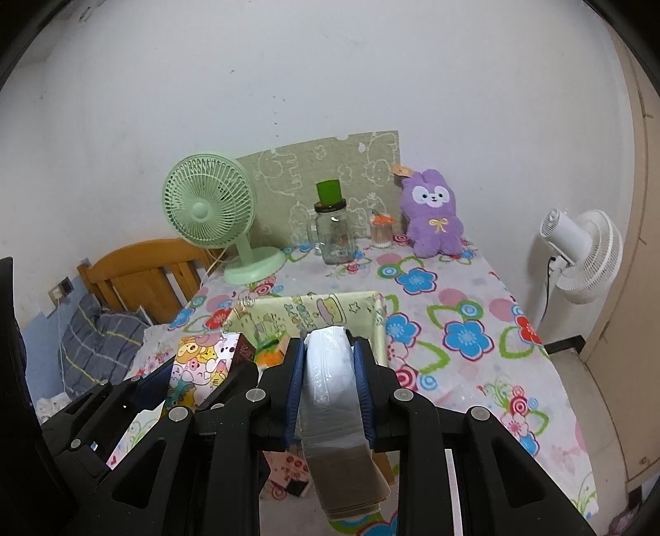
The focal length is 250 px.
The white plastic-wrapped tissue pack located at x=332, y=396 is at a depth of 10.2 cm.
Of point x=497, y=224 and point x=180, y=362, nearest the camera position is point x=180, y=362.
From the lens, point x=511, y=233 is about 62.3 cm away.
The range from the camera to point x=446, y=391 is 26.5 cm.
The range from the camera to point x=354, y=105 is 50.3 cm.
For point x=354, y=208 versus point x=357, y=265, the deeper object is point x=354, y=208.
